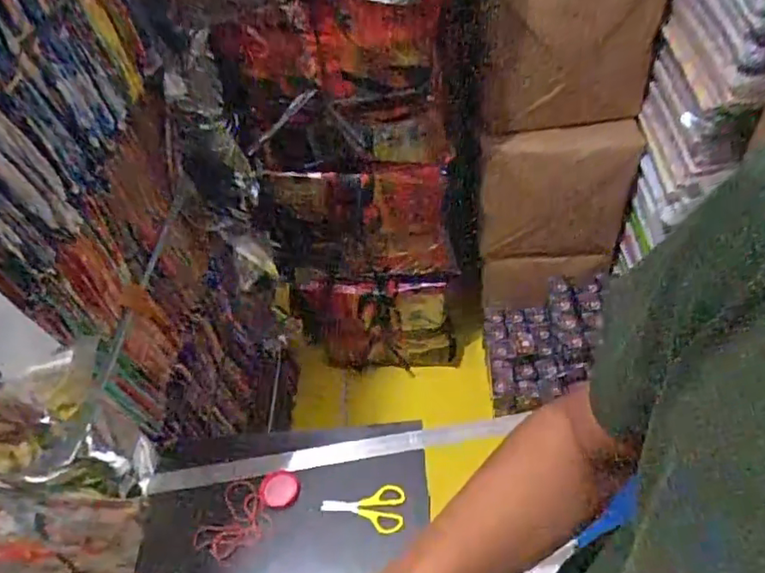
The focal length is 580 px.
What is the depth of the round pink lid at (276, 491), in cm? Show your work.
Edges: (258, 490), (300, 490)
True size ≈ 6.1 cm
Size in pixels = 300 − 258 = 42 px
Depth = focal length × true size / size in pixels = 580 × 6.1 / 42 = 84.2 cm
